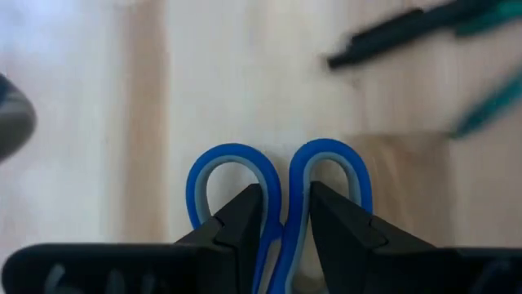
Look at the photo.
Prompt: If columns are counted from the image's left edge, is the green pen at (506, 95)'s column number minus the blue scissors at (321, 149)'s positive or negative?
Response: Positive

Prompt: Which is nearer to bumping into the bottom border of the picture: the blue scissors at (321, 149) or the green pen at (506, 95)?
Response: The blue scissors

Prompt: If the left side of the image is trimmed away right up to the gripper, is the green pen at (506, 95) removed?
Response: No

